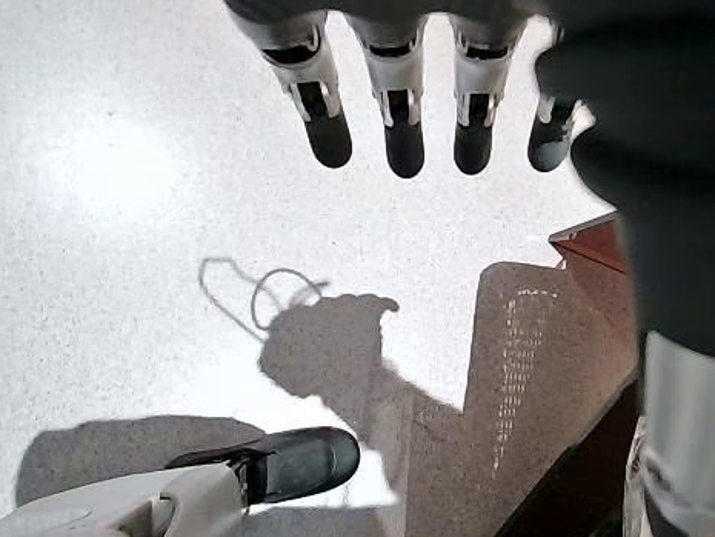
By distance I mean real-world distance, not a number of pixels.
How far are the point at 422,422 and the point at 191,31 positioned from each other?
0.53 meters

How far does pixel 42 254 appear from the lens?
1.745ft

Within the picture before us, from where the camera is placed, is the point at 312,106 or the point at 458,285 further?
the point at 458,285

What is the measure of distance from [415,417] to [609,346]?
276 mm

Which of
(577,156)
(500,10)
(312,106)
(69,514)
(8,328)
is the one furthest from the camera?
(8,328)

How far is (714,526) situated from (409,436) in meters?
0.49

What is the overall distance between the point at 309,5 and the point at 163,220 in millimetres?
506

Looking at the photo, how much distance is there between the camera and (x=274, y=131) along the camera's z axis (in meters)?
0.60

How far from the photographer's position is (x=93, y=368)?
513mm

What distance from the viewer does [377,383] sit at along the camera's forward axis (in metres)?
0.55

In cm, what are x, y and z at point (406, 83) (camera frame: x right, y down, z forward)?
(1.7, -6.2, 16.6)

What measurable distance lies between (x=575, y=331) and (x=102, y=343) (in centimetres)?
54.3

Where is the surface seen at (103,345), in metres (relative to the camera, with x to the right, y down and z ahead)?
(-0.253, 0.079, 0.519)

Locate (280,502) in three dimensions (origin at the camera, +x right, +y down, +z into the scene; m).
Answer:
(-0.081, 0.250, 0.513)

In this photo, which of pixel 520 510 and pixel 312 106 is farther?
pixel 520 510

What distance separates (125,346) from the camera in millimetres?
521

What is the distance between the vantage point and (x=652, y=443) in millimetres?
76

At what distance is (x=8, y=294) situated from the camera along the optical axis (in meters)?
0.52

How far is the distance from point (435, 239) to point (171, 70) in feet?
1.19

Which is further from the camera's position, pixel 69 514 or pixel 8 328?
pixel 8 328

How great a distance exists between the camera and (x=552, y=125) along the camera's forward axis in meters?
0.15

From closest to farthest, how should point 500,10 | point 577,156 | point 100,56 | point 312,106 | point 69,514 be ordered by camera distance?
point 577,156 → point 500,10 → point 312,106 → point 69,514 → point 100,56

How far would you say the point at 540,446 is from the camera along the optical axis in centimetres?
55.0
